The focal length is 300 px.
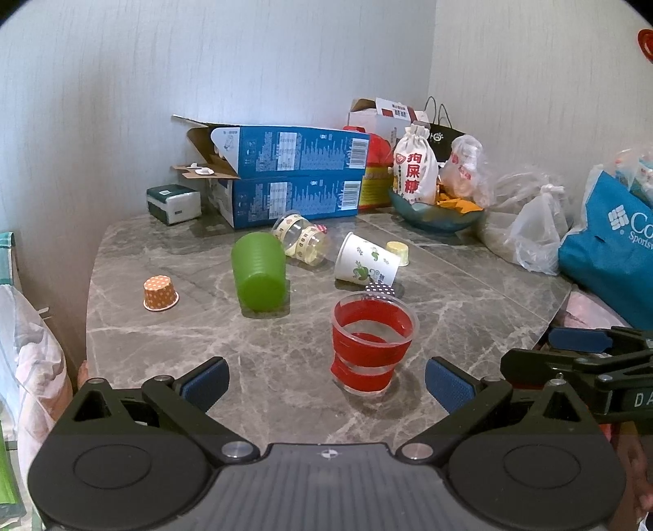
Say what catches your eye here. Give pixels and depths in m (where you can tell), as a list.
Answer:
- red spiral band [372,341]
- small orange dotted paper cup [160,293]: 0.332 m
- ribbed green plastic cup [258,272]: 0.332 m

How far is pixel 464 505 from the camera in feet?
0.133

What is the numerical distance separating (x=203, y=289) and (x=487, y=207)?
62.2 cm

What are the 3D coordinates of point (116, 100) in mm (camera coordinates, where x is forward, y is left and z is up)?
(475, 485, 434)

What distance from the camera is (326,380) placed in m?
0.277

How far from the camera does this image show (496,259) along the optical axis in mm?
583

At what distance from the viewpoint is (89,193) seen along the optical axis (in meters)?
0.541

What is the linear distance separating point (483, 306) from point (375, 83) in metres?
0.846

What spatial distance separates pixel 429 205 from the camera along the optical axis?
59.0 centimetres

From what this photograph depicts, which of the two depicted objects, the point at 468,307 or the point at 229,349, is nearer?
the point at 229,349

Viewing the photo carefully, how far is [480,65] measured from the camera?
0.765 meters

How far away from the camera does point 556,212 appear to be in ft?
1.906

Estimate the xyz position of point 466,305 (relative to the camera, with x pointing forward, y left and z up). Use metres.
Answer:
(0.414, -0.206, -0.024)

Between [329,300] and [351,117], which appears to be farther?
[351,117]

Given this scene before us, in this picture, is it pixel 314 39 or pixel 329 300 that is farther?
pixel 314 39

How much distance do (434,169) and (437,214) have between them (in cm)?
11.5

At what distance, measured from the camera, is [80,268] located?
59.9 cm

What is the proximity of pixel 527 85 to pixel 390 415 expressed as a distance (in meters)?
1.071
